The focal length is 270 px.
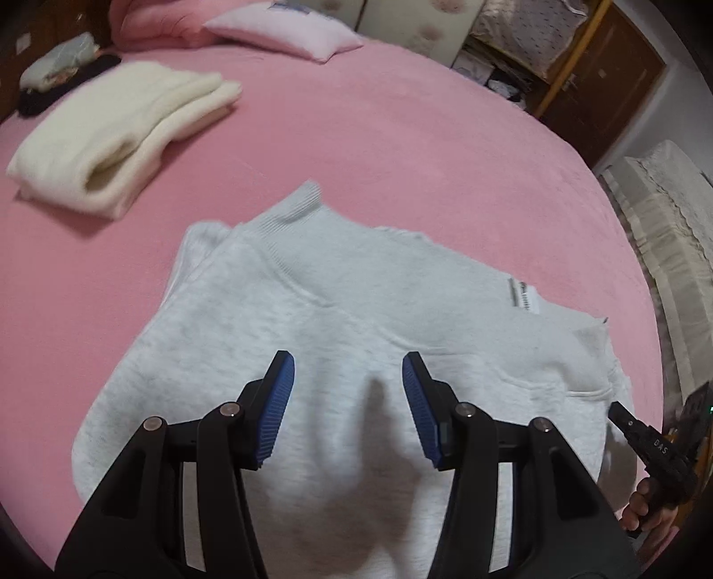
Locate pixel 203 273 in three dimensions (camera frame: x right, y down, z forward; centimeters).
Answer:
(-9.8, -1.0, 16.0)

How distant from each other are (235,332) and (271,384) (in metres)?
0.081

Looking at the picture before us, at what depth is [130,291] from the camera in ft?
0.630

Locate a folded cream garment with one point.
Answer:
(111,133)

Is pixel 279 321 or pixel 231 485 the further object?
pixel 279 321

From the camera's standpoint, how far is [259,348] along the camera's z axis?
0.159 m

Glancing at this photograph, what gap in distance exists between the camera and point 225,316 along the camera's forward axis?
0.525ft

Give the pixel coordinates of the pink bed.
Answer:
[401, 133]

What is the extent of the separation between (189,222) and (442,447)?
0.284 meters

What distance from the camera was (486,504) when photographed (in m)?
0.041

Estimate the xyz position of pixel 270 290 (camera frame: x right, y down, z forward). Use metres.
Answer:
(-0.053, 0.001, 0.169)

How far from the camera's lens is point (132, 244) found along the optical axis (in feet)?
0.693

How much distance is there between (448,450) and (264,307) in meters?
0.136

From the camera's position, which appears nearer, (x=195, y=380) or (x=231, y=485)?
(x=231, y=485)

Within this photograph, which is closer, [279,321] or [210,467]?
[210,467]

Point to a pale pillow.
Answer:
[285, 26]

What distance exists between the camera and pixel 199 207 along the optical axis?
0.250 metres

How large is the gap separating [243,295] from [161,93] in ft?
1.100

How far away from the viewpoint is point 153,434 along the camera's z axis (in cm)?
5.5

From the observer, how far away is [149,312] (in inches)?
7.48

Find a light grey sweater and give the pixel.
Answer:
[356, 290]
